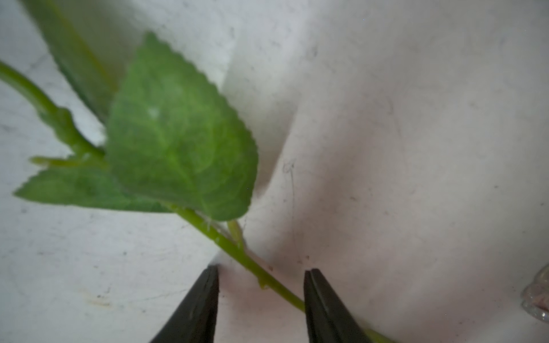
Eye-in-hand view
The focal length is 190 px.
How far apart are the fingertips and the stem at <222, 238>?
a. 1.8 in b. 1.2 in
b. 1.2 in
